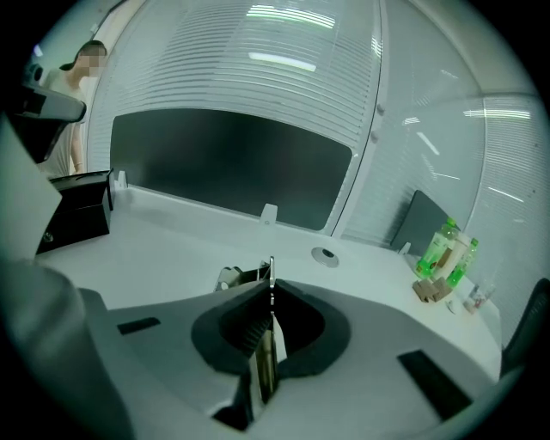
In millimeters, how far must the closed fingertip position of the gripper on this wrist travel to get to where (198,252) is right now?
146

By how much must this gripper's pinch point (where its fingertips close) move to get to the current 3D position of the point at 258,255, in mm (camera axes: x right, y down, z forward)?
(-21, 15, 122)

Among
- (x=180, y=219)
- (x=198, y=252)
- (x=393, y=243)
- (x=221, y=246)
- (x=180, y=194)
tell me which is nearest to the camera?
(x=198, y=252)

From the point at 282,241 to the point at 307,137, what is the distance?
246 millimetres

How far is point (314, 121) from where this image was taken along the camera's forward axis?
0.935 feet

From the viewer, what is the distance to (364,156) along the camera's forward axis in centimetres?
30.2

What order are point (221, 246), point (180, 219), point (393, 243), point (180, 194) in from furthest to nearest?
point (393, 243) > point (180, 194) > point (180, 219) > point (221, 246)

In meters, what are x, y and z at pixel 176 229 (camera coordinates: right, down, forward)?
(-0.192, 0.024, 0.221)

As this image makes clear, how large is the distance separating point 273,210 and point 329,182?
0.519 feet

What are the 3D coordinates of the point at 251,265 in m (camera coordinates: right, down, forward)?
(-0.036, 0.078, 0.201)

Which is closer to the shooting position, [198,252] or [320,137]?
[198,252]

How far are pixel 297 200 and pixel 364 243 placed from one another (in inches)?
12.16

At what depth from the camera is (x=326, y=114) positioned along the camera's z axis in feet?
0.905

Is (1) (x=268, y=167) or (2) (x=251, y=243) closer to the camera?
(2) (x=251, y=243)

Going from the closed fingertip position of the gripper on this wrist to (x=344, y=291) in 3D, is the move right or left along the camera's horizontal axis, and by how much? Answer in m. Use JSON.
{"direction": "right", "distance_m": 0.129}

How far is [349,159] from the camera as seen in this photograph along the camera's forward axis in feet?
0.922

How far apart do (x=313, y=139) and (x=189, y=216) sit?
342mm

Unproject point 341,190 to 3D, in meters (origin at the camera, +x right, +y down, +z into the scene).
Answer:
(0.178, -0.072, 0.312)

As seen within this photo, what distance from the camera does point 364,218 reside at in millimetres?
376

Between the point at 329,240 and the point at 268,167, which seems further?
the point at 329,240

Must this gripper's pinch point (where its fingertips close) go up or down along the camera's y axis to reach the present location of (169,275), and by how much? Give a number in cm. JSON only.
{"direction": "down", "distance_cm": 2.3}

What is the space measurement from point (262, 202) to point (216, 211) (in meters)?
0.129

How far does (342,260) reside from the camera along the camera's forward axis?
278 mm

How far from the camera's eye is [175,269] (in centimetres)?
14.8

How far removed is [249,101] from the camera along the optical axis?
0.878ft

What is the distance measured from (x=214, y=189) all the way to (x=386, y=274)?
1.622 ft

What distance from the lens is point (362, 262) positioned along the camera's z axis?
0.940 feet
